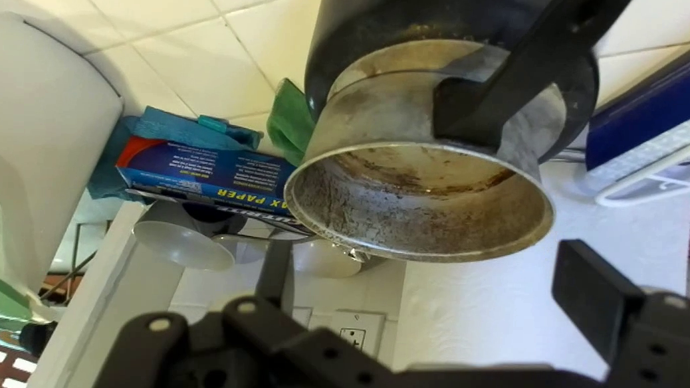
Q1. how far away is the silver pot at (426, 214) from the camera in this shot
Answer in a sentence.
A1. The silver pot at (426, 214) sits 37.3 cm from the camera.

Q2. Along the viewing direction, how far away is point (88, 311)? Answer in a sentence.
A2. The range from the camera to point (88, 311) is 81.9 cm.

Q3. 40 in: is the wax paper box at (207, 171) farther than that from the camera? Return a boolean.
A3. False

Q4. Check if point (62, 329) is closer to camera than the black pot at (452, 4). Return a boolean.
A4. False

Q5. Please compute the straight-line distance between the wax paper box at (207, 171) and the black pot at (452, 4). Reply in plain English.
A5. Straight-line distance, the wax paper box at (207, 171) to the black pot at (452, 4): 35.5 cm.

